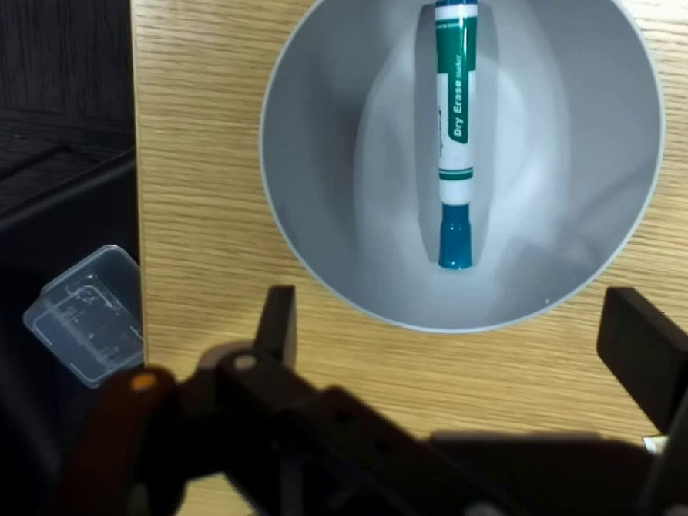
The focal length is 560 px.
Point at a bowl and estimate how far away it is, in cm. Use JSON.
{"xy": [321, 157], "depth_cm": 29.0}
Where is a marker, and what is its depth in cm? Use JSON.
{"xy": [458, 117], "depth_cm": 26.9}
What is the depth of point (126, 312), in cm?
59.3
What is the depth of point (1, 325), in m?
0.653
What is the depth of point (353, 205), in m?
0.312
